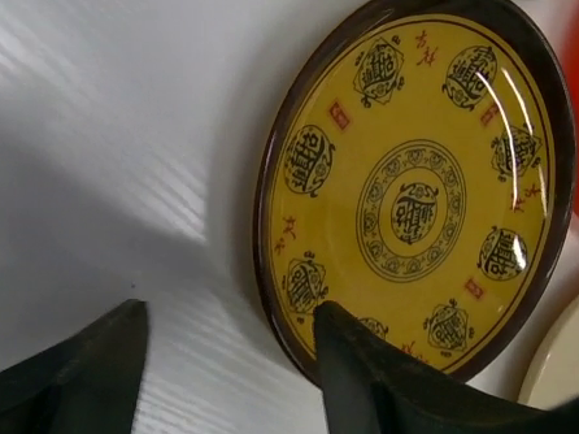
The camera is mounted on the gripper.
The distance between the lens and the point at [445, 321] is 215mm.
Between the point at [292, 261] and the point at [126, 402], the one that lies farther from the camera is the point at [292, 261].
The point at [199, 372] has a depth from the camera of 164mm.
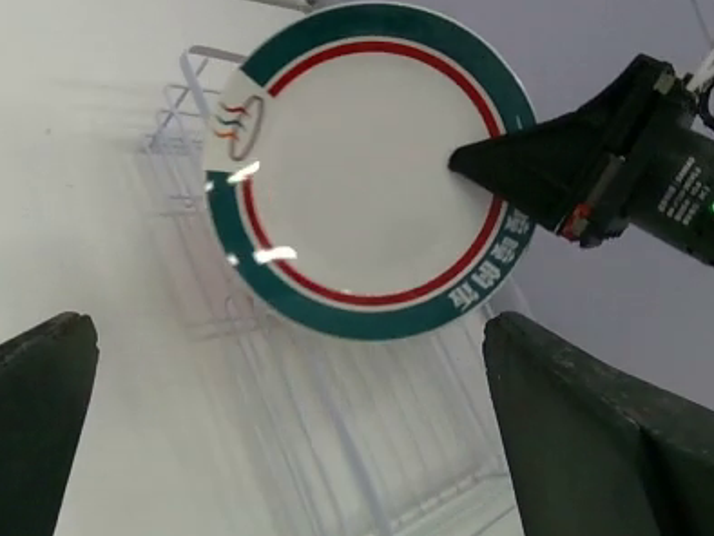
The distance between the lens and the point at [327, 258] is 425mm.
Between the point at [323, 486] and the point at [573, 404], the one that lies farther from the camera is the point at [323, 486].
The point at [598, 118] has a depth from the camera of 358mm.
